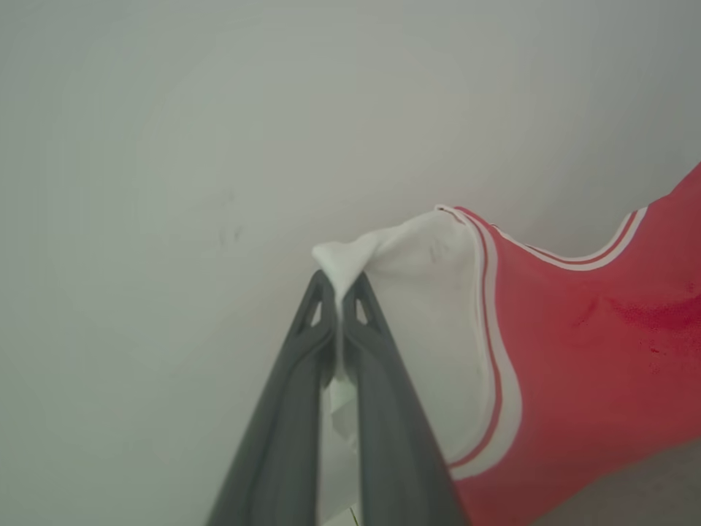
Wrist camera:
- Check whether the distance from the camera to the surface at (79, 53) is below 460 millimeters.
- Yes.
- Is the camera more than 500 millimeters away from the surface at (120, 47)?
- No.
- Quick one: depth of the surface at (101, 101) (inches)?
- The depth is 8.5 inches.
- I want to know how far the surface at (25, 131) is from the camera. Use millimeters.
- 206 millimeters or so.
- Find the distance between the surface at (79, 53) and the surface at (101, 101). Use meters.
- Just about 0.029 meters.
